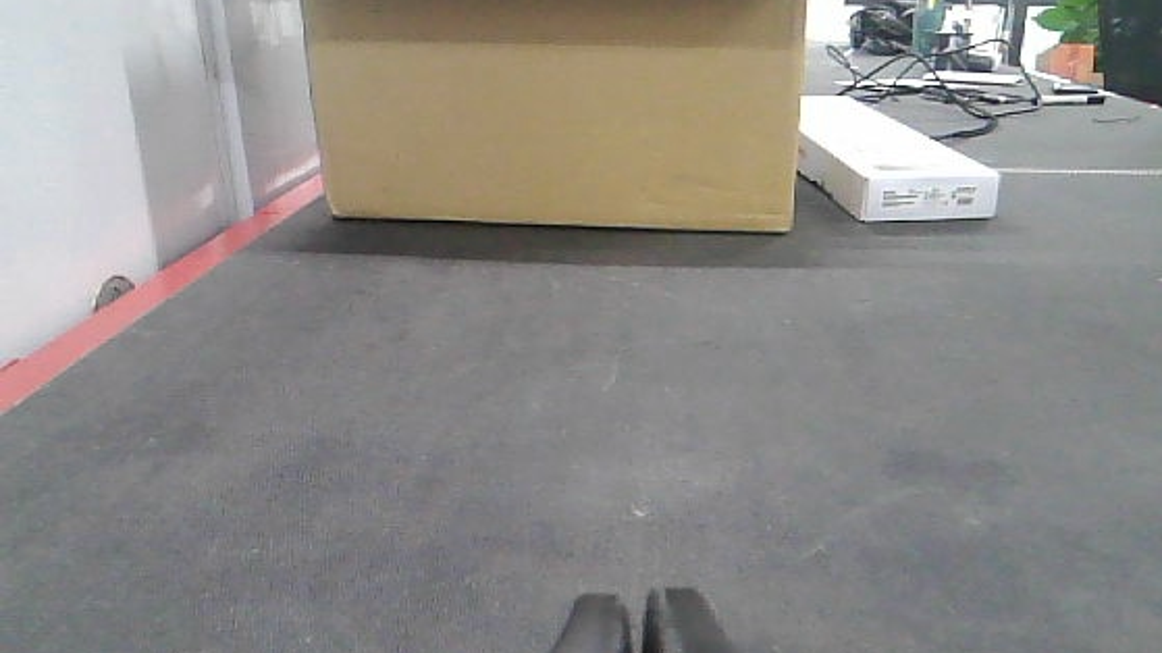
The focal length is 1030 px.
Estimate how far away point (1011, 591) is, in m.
0.436
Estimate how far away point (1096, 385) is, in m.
0.648
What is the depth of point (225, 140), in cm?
105.7
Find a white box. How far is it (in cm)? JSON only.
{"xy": [884, 169], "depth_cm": 105.6}
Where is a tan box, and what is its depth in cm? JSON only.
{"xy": [533, 86], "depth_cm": 94.7}
